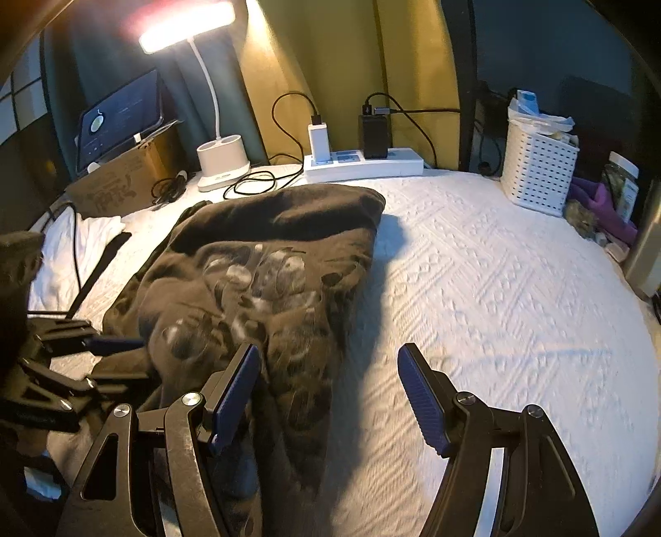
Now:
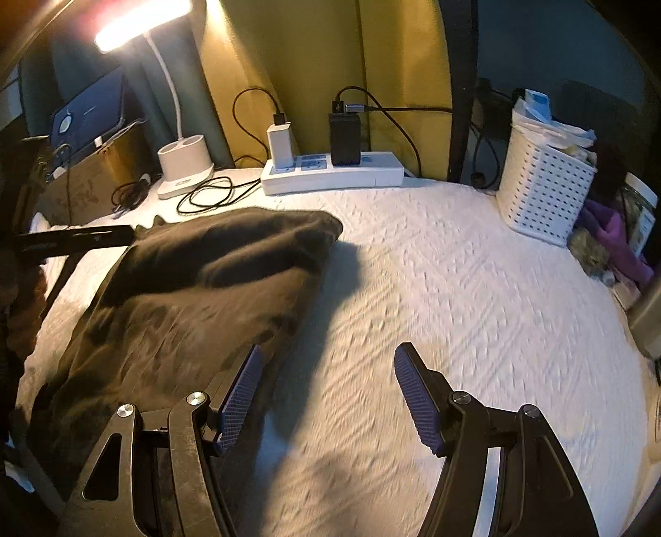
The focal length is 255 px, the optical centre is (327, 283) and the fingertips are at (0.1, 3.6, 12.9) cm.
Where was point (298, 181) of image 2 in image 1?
[336, 172]
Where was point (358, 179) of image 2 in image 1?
[387, 170]
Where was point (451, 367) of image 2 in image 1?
[485, 294]
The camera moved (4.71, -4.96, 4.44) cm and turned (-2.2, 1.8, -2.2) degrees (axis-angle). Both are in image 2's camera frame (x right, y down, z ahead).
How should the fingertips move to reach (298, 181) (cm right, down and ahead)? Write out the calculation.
In image 1: (336, 172)
Lens distortion: too large to triangulate
Depth by eye ≈ 30.9 cm
Right of the camera ≈ -3.8 cm
Down from the camera ≈ -13.1 cm
From the fingertips = (right, down, depth) - fingertips = (-3.8, -13.1, 30.9) - (0.1, 3.6, 12.9) = (-3.9, -16.7, 18.0) cm
Between the fingers? no
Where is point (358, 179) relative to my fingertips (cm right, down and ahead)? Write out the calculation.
In image 1: (387, 170)
Lens distortion: too large to triangulate
Depth by eye ≈ 30.9 cm
Right of the camera ≈ 4.0 cm
Down from the camera ≈ -13.4 cm
From the fingertips = (right, down, depth) - fingertips = (4.0, -13.4, 30.9) - (0.1, 3.6, 12.9) = (3.9, -17.0, 18.0) cm
Between the fingers? no
